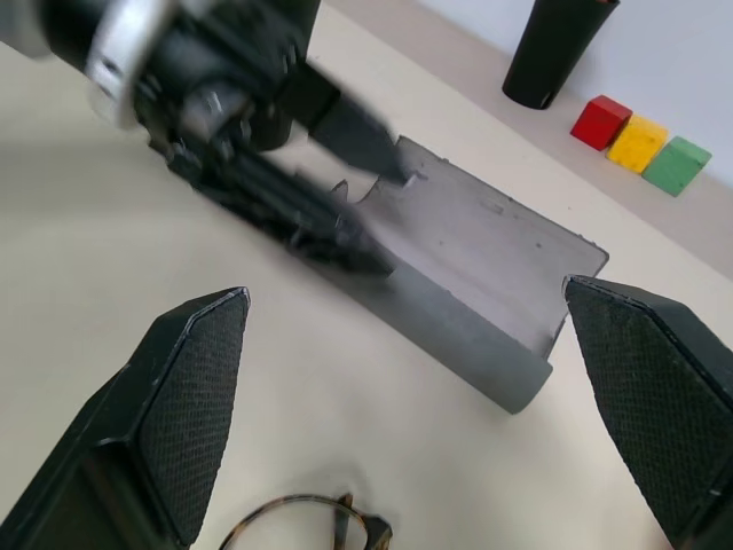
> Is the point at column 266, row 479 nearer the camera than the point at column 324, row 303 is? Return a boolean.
true
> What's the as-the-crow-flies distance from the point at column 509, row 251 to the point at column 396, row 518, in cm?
16.0 centimetres
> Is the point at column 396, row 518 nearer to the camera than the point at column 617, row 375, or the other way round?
the point at column 617, row 375
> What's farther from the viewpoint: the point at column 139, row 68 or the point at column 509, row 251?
the point at column 509, row 251
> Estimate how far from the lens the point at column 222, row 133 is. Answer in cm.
15.6 centimetres
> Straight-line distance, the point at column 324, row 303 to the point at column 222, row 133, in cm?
11.1 centimetres
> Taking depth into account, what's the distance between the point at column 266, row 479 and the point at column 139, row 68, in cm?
15.4 centimetres
